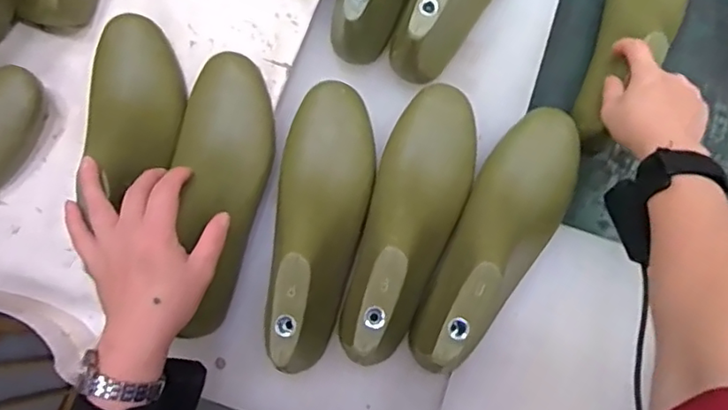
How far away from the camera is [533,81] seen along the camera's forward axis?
56.4cm

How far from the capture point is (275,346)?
1.420ft

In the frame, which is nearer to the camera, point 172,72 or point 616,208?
point 616,208

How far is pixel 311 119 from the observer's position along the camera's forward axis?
1.684 ft

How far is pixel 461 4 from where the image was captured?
52.4 centimetres

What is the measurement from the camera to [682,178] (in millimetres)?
412

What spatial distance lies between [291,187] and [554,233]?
240mm

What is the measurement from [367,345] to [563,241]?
216 millimetres

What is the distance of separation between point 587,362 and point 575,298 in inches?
2.26

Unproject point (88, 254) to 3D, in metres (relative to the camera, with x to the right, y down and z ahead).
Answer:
(-0.205, 0.037, 0.433)

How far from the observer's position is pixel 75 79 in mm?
553

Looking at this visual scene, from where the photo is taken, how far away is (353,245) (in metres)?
0.51

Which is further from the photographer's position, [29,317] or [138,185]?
[29,317]

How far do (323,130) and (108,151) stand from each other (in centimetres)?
18.2

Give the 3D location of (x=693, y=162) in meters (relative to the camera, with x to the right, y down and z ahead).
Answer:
(0.239, -0.031, 0.422)

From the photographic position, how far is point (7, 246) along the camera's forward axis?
52.4cm

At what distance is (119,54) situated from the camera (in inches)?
21.34

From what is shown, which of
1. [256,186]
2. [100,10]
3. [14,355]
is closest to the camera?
[256,186]

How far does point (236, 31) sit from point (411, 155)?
0.726ft

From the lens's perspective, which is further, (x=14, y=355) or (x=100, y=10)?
(x=14, y=355)

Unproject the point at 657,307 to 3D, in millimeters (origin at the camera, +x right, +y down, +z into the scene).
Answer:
(189, 66, 374)

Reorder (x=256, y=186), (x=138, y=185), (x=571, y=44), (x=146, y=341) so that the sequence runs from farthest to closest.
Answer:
(x=571, y=44) → (x=256, y=186) → (x=138, y=185) → (x=146, y=341)

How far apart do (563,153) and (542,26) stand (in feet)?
0.49
